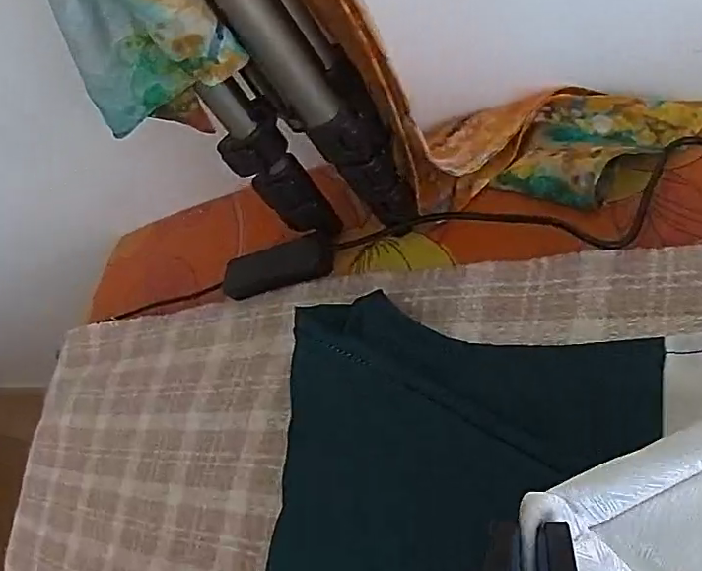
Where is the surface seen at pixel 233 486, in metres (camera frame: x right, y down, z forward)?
(-0.056, 0.087, 0.262)

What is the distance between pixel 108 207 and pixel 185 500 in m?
0.269

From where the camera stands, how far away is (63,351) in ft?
1.436

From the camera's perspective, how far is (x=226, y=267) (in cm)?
33.7

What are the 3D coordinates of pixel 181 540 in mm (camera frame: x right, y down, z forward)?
(-86, 115, 266)

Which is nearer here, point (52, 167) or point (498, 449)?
point (498, 449)

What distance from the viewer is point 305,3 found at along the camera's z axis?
20.6cm

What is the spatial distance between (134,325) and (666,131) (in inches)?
12.87

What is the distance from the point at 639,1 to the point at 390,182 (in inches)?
4.97

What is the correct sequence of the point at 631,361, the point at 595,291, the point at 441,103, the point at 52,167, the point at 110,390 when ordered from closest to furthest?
the point at 631,361, the point at 595,291, the point at 441,103, the point at 110,390, the point at 52,167

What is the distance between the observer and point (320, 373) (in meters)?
0.233

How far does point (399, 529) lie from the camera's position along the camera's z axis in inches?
7.57

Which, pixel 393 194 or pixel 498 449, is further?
pixel 393 194

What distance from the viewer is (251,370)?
0.292 metres

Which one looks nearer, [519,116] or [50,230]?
[519,116]

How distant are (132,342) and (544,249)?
0.873 ft

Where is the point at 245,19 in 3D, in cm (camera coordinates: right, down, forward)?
(-4.2, -9.3, 19.9)

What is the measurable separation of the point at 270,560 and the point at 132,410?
161mm

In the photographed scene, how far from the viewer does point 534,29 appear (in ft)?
0.760

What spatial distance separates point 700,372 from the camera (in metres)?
0.169

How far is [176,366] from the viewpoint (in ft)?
1.094

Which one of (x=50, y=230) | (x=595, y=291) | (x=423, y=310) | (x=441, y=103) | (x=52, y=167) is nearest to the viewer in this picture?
(x=595, y=291)

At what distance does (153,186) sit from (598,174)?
0.313 meters
